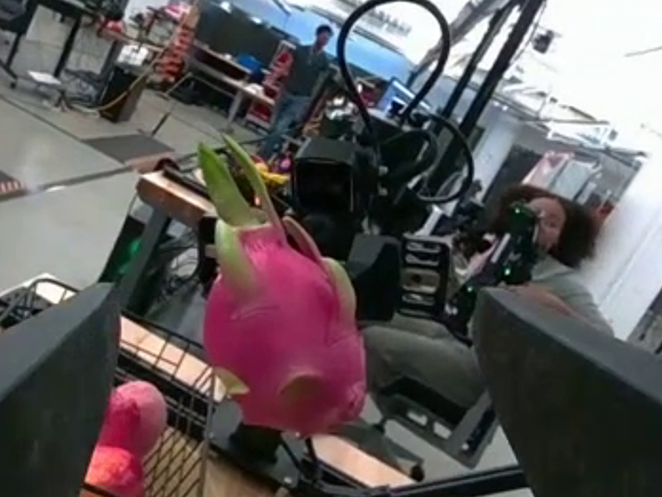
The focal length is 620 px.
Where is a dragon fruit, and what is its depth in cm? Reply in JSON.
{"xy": [279, 329], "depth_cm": 27.6}
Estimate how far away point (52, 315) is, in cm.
8.8
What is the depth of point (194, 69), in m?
5.707
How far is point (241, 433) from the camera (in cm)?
74.7
